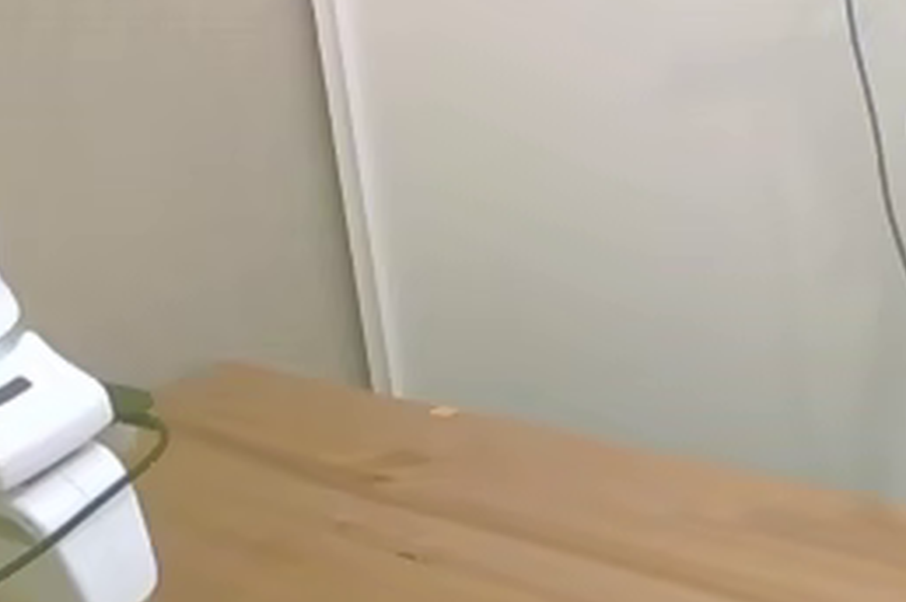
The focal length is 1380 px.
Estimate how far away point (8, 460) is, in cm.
57.2
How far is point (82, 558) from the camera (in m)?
0.588
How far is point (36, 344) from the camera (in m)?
0.637
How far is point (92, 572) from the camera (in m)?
0.592
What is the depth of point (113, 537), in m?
0.600
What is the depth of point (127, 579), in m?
0.605
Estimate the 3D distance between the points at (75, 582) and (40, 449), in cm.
6.1
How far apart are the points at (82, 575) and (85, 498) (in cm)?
3.2
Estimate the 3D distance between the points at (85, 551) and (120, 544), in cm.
1.8
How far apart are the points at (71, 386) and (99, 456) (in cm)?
3.3
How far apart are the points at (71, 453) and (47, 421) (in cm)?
1.9
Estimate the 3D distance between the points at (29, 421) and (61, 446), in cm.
1.7
